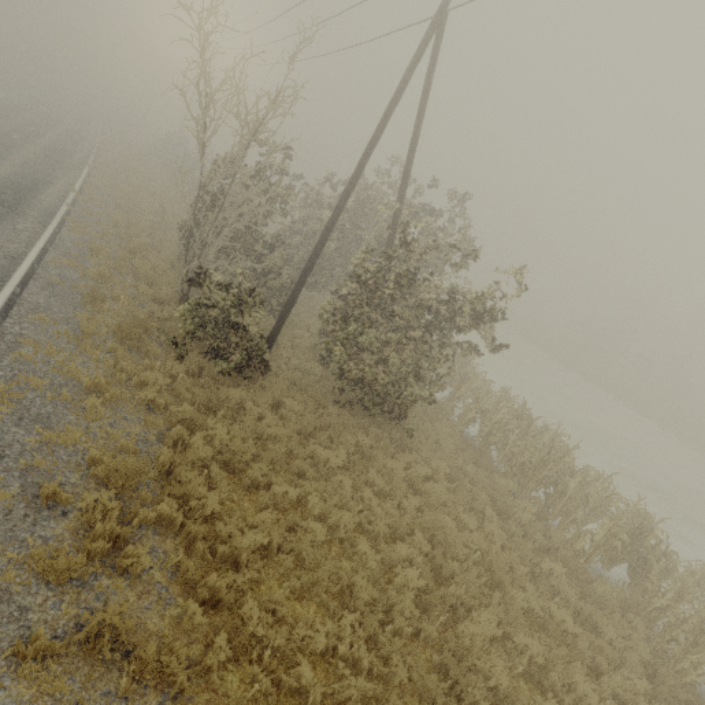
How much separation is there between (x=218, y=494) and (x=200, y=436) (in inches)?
47.0

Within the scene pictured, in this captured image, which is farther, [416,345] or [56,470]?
[416,345]

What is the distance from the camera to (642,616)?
10027 mm

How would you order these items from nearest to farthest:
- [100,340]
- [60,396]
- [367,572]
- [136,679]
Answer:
[136,679], [367,572], [60,396], [100,340]

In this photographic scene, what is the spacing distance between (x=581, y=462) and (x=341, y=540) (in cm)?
1601

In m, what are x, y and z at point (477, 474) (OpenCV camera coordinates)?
(3.60, 3.55, 12.74)

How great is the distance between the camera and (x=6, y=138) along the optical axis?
916 inches

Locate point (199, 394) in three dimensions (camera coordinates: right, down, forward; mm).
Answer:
(-3779, 1054, 10669)

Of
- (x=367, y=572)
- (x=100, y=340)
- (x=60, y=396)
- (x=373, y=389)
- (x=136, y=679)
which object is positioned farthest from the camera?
(x=373, y=389)

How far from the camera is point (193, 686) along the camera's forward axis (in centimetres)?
502

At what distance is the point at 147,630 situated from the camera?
525 centimetres

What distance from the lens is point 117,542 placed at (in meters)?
6.00

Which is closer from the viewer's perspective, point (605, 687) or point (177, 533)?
point (177, 533)

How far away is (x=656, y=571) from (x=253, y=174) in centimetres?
1636

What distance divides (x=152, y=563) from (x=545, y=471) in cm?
1090

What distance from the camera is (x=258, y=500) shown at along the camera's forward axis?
27.4 feet

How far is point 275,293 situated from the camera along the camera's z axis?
54.9 ft

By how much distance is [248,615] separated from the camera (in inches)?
226

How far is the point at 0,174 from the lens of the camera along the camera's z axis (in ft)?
57.4

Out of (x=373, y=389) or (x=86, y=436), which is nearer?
(x=86, y=436)

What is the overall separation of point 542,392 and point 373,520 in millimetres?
24945

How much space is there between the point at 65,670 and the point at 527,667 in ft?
22.9

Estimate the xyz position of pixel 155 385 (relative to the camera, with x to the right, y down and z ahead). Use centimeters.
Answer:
(-430, 72, 943)
